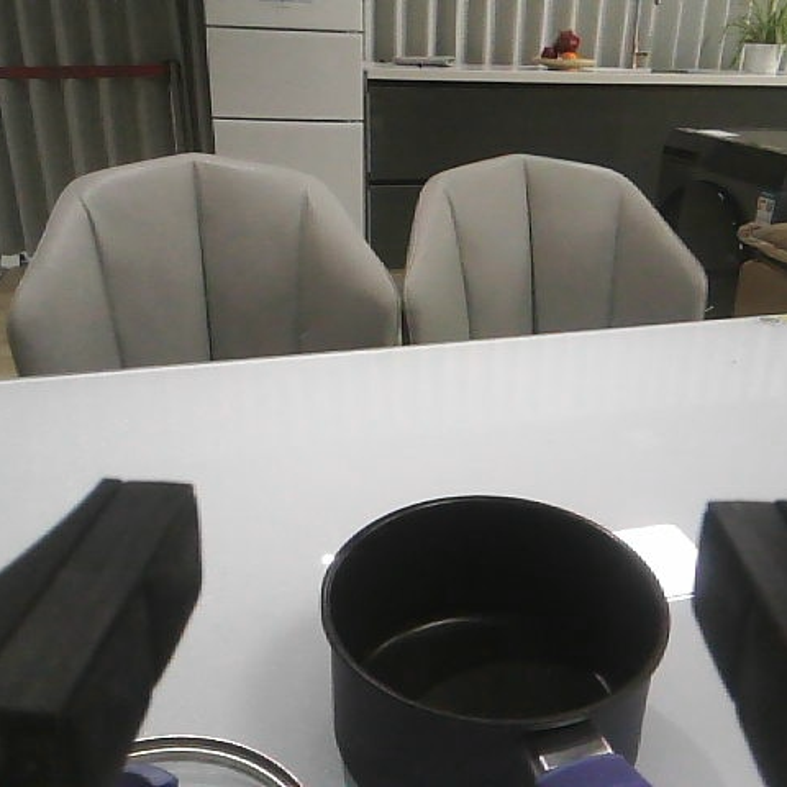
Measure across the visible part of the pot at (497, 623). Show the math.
Real span ≈ 15.3 cm
Edge pixels: (328, 641), (668, 641)
Span in pixels = 668 - 328 = 340 px
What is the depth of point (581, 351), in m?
0.940
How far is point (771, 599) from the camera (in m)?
0.087
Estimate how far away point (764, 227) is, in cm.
196.7
